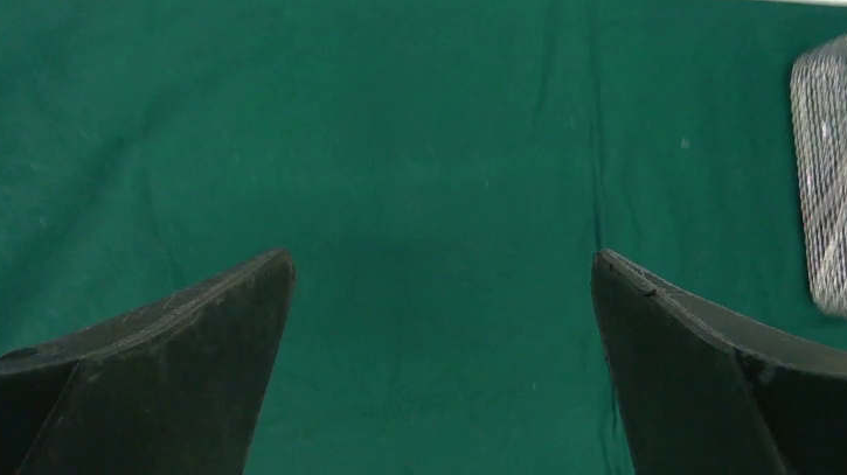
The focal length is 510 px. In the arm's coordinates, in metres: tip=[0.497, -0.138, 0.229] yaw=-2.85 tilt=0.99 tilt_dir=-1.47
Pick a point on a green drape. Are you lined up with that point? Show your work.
Green drape: pixel (444, 133)
Going straight down, the gripper lands at: (368, 247)
Gap right in the picture ≈ 0.052 m
Gap up in the picture ≈ 0.083 m
Picture right, in the arm's axes = (cos(yaw), sin(yaw)) = (cos(-2.85), sin(-2.85)) = (-0.958, -0.287)
Picture up, in the arm's axes = (-sin(yaw), cos(yaw)) = (0.287, -0.958)
Move = gap right * picture right + gap up * picture up = 0.052 * (-0.958, -0.287) + 0.083 * (0.287, -0.958) = (-0.026, -0.094) m
New position = tip + move = (0.497, -0.138) + (-0.026, -0.094) = (0.471, -0.232) m
Distance to move = sqrt((-0.026)^2 + (-0.094)^2) = 0.098 m
Lined up (within 0.02 m)? 0.098 >= 0.02, so no
